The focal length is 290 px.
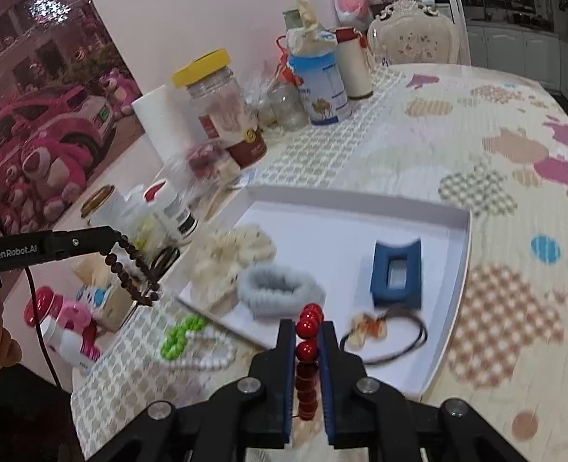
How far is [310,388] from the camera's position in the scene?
0.111 m

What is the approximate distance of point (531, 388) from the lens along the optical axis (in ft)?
0.472

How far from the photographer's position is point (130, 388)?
0.294m

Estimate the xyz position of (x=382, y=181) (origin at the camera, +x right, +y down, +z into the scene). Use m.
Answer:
(0.144, -0.074, 0.402)

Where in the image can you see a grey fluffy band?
(279, 289)

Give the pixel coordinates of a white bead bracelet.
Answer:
(194, 342)

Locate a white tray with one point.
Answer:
[450,304]

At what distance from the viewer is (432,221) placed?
30.6 cm

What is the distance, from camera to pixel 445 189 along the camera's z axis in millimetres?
346

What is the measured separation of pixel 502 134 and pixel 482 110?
11.5 centimetres

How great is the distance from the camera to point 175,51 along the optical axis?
1.819 ft

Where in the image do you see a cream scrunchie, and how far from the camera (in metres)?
(234, 253), 0.356 metres

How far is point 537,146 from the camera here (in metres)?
0.335

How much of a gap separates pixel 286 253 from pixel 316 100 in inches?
15.25

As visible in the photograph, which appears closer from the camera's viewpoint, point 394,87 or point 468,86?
point 468,86

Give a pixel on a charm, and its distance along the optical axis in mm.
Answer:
(367, 328), 244 mm

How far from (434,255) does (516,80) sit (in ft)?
2.415

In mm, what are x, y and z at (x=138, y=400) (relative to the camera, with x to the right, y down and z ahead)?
(-183, 202, 276)

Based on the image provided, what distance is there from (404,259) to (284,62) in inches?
26.63

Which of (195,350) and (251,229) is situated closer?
(195,350)

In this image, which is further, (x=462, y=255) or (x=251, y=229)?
(x=251, y=229)

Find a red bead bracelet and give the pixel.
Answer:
[307, 333]

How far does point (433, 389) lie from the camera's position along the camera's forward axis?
0.615 ft
